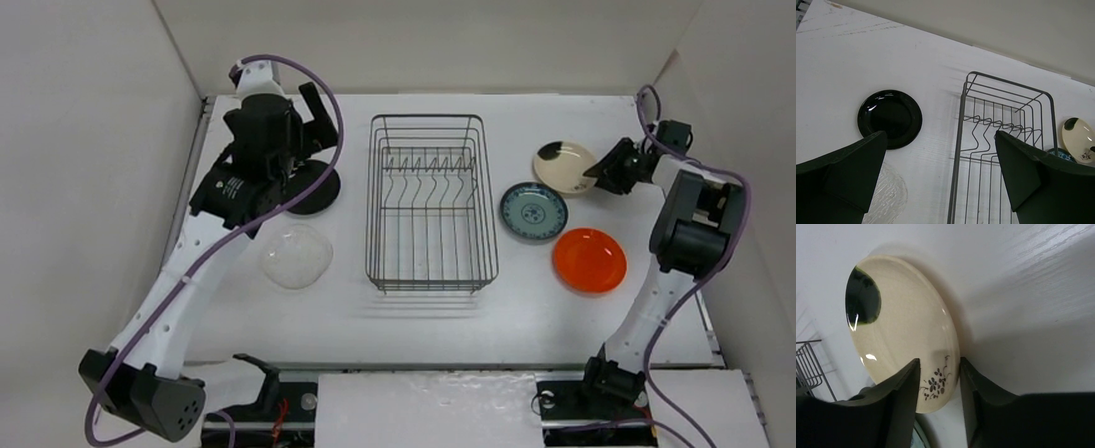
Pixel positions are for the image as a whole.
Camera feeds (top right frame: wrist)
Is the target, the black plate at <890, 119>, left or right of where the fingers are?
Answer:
left
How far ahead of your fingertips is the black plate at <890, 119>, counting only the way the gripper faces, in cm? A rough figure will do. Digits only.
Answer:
19
